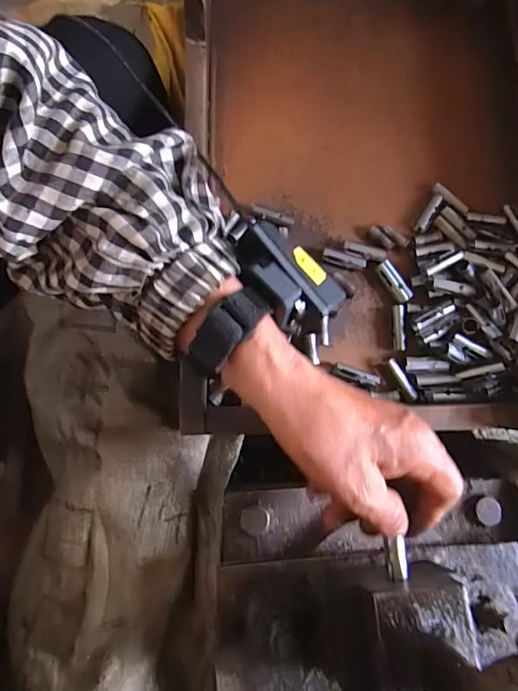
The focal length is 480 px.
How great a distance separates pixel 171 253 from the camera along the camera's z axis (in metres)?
0.252

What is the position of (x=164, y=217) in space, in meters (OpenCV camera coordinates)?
(-0.050, -0.070, 0.251)

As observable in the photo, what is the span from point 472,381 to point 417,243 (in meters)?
0.123

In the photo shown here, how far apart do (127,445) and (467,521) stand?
251mm

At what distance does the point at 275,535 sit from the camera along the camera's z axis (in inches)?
13.26

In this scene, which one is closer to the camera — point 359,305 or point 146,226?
point 146,226

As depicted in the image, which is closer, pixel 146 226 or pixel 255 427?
pixel 146 226

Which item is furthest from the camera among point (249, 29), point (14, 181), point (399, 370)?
point (249, 29)

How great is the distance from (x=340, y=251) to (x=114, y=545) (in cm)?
27.7

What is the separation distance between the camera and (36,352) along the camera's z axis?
37.7cm

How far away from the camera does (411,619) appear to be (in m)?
0.256

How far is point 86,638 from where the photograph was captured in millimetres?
337

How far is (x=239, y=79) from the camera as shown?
419mm

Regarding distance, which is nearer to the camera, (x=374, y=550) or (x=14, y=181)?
(x=14, y=181)

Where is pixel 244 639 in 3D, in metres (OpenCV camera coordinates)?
(-0.007, 0.174, 0.307)

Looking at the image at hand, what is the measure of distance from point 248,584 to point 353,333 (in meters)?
0.199

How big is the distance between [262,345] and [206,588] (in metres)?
0.216

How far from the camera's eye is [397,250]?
0.399 m

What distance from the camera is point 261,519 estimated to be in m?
0.335

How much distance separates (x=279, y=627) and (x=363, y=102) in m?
0.433

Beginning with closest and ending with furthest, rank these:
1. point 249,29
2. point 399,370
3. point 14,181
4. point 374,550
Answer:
point 14,181, point 374,550, point 399,370, point 249,29

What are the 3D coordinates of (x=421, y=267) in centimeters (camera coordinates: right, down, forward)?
(13.7, -6.8, 38.7)

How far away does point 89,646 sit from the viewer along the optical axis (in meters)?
0.337
